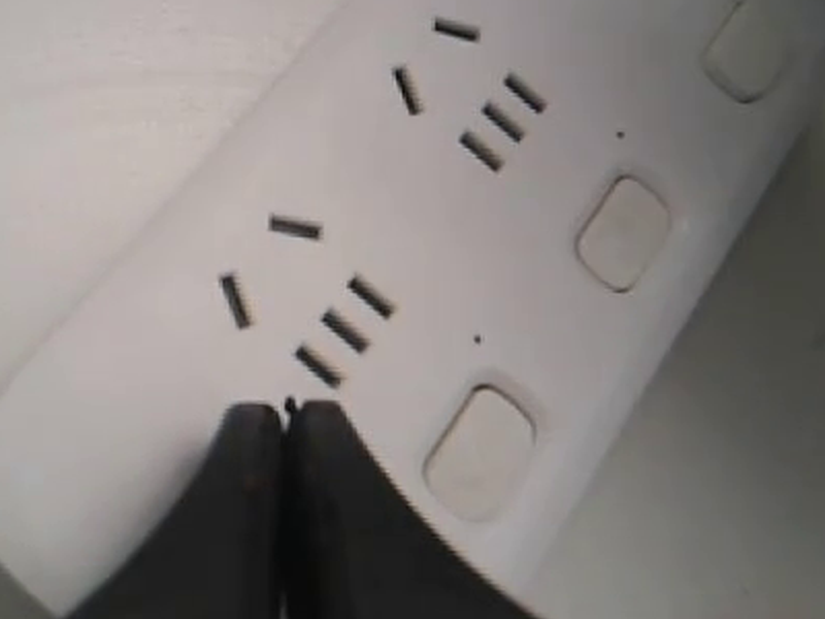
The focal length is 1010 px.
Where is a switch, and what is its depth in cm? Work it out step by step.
Location: (475, 452)
Opposite edges: (448, 508), (516, 405)
Size in pixels = sqrt((516 - 448)**2 + (508 - 405)**2) = 123 px
True size ~ 1.8 cm
Distance from the camera = focal length * true size / size in pixels = 1010 * 1.8 / 123 = 14.8 cm
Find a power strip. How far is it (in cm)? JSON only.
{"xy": [128, 444], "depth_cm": 12.9}
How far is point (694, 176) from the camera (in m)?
0.166
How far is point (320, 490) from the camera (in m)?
0.095
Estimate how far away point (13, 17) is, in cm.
16.3
